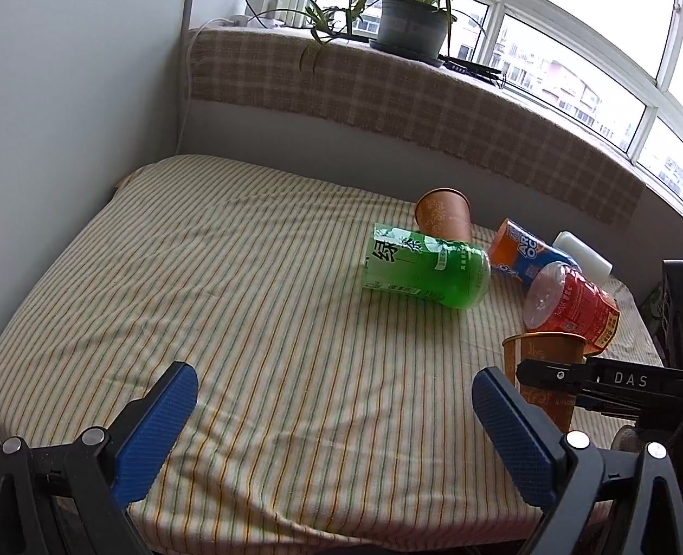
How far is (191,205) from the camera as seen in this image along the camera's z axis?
357 millimetres

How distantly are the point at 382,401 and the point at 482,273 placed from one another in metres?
0.147

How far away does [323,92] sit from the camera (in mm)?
474

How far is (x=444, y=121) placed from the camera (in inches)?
18.91

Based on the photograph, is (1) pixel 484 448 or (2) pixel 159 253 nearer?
(1) pixel 484 448

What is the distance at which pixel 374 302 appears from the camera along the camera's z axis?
0.311 m

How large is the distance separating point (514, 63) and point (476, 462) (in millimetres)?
1353

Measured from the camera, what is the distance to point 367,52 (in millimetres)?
426

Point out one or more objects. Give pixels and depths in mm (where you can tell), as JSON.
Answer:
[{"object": "plant", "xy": [408, 16], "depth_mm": 445}, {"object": "checked ledge", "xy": [411, 98], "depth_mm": 465}, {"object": "striped tablecloth", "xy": [232, 298], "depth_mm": 274}, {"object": "white wall", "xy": [32, 119]}]

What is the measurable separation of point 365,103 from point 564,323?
0.421 m

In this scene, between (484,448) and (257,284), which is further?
(257,284)

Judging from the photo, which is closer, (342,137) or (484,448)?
(484,448)

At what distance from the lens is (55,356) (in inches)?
7.22

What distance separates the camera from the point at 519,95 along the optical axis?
1.012m

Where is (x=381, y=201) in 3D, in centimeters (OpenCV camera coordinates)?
(5.5, -10.4, 45.0)

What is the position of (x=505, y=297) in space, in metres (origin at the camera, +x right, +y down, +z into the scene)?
(0.195, 0.024, 0.364)

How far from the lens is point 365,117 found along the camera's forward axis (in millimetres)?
493

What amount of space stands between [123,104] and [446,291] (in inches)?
19.23
